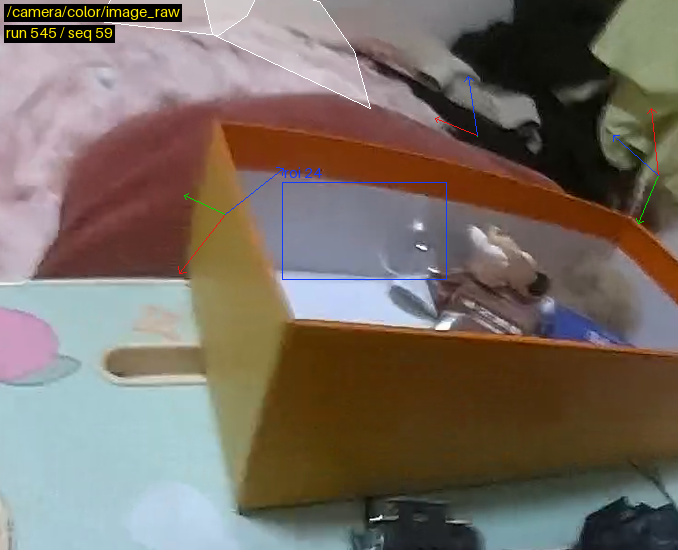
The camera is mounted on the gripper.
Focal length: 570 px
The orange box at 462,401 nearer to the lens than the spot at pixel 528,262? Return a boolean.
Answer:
true
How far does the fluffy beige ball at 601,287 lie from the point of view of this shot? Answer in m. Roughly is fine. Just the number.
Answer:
0.30
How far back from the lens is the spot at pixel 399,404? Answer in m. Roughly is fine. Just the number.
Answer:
0.15
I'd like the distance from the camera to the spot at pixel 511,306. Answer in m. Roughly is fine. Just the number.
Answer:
0.26
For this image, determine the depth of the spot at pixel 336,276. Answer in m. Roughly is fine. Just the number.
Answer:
0.26
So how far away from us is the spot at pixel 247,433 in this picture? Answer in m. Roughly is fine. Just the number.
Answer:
0.15
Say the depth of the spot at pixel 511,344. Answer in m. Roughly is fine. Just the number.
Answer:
0.14
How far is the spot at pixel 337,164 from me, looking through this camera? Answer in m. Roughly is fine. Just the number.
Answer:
0.24
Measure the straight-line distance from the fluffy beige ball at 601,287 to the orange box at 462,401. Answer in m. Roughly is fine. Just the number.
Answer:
0.19
